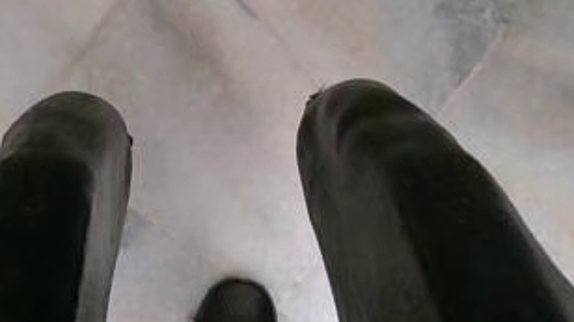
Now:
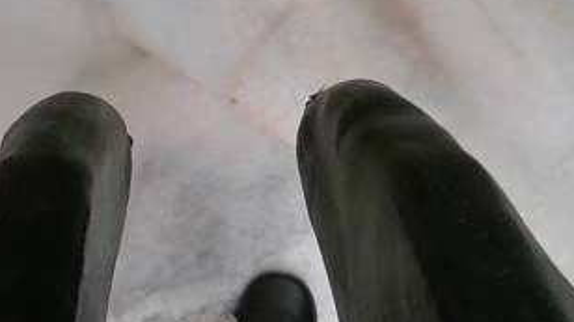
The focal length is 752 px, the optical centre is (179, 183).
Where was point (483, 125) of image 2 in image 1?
[282, 161]
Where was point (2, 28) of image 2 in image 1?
out of view
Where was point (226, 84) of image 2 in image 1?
hidden
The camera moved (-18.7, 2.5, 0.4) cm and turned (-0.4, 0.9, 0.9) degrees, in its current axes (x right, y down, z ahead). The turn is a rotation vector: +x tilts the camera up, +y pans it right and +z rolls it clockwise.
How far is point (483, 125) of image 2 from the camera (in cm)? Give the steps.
In image 1: (282, 161)
Lens distortion: small
Corrected for the turn = (282, 161) rotated by (0.4, -0.9, -0.9) degrees = (270, 154)
Parallax in x = 270 − 483 = -213 px
Pixels from centre = 270 − 179 = 91 px
Depth = (focal length × move right − pixels from centre × move ahead) / parallax = (752 × (-18.7) − 91 × 0.4) / (-213) = (-14062.4 − 36.4) / (-213) = -14098.8 / (-213) = 66.2 cm
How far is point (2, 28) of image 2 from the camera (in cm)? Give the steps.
In image 1: out of view, so can't triangulate
Depth ≈ 66.3 cm
